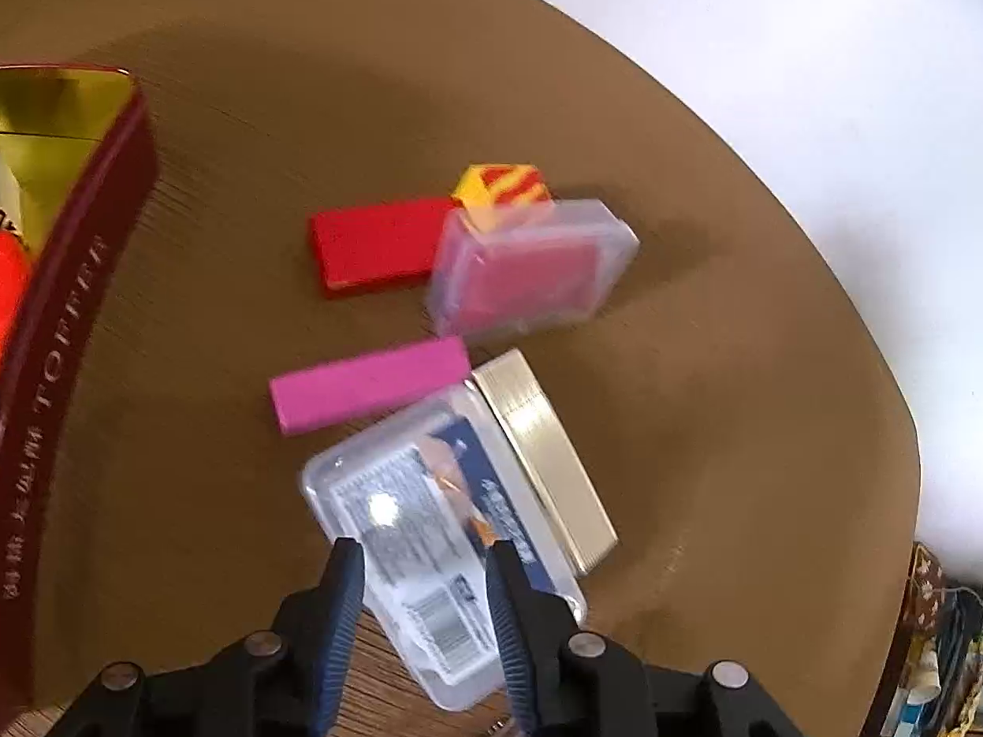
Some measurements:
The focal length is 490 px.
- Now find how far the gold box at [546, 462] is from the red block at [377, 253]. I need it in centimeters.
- 9.4 cm
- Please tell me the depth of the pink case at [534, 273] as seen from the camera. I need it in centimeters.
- 15.7 cm
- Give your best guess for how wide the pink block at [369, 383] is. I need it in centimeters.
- 1.8 cm
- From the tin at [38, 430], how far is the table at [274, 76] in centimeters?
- 18.6 cm
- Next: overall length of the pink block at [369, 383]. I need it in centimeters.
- 6.2 cm
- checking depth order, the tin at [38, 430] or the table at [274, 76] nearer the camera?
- the tin
